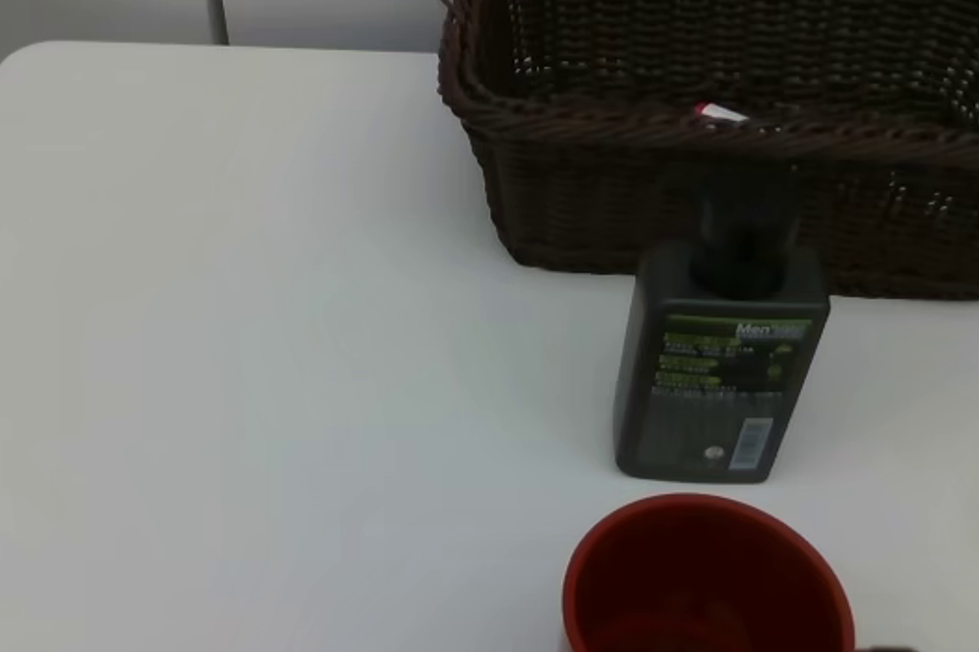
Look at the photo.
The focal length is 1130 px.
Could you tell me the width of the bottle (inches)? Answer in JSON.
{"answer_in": 2.5}
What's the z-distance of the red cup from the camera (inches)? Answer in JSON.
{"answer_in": 15.2}
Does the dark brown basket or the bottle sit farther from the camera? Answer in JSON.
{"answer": "dark brown basket"}
